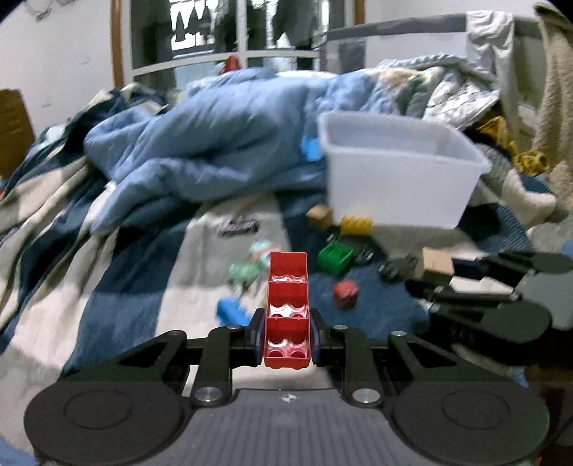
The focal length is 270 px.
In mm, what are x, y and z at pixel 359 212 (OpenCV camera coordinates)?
(112, -67, 402)

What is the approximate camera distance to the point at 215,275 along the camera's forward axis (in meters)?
0.33

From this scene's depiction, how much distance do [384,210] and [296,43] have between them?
9.148 feet

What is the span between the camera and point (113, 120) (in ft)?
1.57

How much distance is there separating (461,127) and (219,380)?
0.66 m

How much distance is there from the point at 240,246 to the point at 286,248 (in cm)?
6.6

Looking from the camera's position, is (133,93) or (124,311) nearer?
(124,311)

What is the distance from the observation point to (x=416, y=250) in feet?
1.19

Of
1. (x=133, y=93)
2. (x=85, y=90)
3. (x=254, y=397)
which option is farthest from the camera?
(x=85, y=90)

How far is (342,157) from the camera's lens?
322mm

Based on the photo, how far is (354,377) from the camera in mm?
68

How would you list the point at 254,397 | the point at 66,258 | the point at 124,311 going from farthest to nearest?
the point at 66,258 → the point at 124,311 → the point at 254,397

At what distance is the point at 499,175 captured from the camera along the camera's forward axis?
36.9cm

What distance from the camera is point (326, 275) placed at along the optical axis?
0.33m

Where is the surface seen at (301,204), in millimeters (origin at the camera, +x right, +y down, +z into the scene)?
(25, -90, 470)

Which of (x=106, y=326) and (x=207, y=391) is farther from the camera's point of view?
(x=106, y=326)

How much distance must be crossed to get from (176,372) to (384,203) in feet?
1.24

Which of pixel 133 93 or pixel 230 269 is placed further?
pixel 133 93

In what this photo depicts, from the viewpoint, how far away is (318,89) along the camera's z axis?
46.1 centimetres

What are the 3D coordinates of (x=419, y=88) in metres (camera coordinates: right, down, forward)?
(0.305, -0.385, 0.475)

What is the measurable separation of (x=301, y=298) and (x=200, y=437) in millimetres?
107

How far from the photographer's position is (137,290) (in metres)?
0.31

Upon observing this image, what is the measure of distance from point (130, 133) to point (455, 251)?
643mm
